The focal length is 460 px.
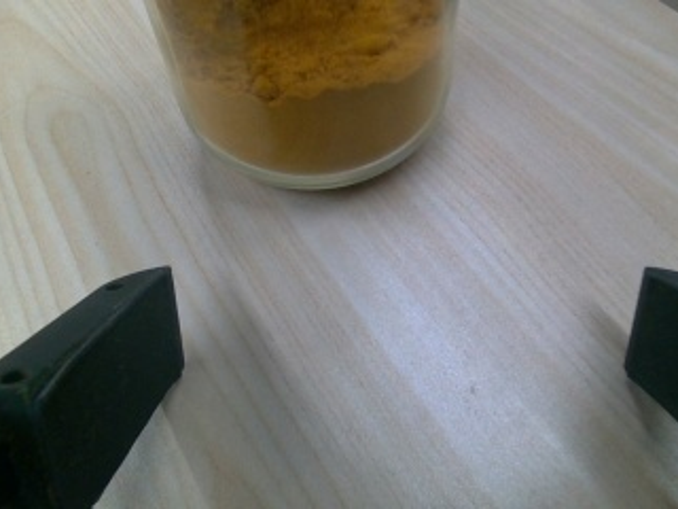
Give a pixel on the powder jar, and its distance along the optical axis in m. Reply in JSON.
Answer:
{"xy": [306, 85], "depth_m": 0.120}

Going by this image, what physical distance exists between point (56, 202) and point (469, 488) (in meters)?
0.153

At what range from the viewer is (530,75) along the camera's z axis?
0.568ft

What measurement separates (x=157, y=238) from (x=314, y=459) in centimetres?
8.3

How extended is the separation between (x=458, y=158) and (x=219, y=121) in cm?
8.0

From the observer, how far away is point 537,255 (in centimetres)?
14.0

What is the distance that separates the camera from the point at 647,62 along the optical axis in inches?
6.98

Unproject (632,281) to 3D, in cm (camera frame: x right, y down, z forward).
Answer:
(8.9, 0.8, 13.5)

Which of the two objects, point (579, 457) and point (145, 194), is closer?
point (579, 457)

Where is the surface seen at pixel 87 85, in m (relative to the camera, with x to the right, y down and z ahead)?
(-0.097, -0.065, 0.183)

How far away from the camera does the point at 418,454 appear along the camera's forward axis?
115 millimetres

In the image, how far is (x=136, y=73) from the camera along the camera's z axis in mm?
185

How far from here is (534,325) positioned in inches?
5.09

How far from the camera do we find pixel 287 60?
11.5 centimetres

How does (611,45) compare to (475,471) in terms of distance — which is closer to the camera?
(475,471)

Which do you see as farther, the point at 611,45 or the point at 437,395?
the point at 611,45

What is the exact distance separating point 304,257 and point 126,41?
0.422 feet

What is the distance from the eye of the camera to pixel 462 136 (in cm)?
16.3
